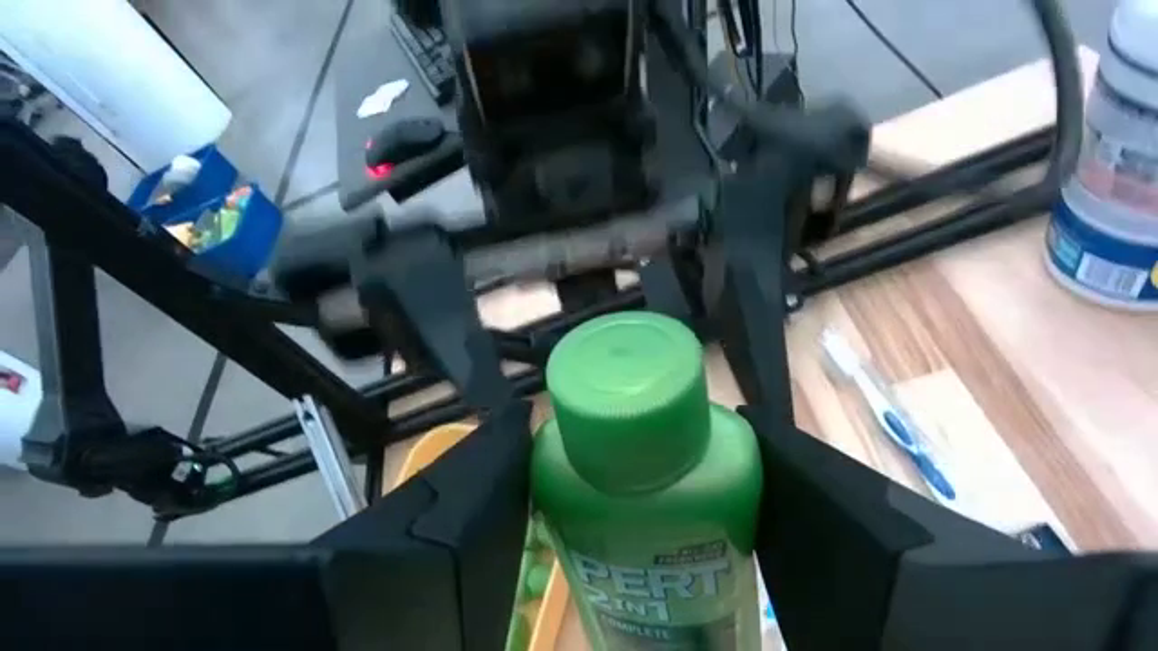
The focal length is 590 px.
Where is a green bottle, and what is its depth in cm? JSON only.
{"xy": [645, 462], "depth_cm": 7.7}
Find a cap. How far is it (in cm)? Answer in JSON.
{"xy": [625, 364], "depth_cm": 7.9}
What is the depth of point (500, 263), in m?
0.18
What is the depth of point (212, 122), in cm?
368.4
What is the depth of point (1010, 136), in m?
0.52
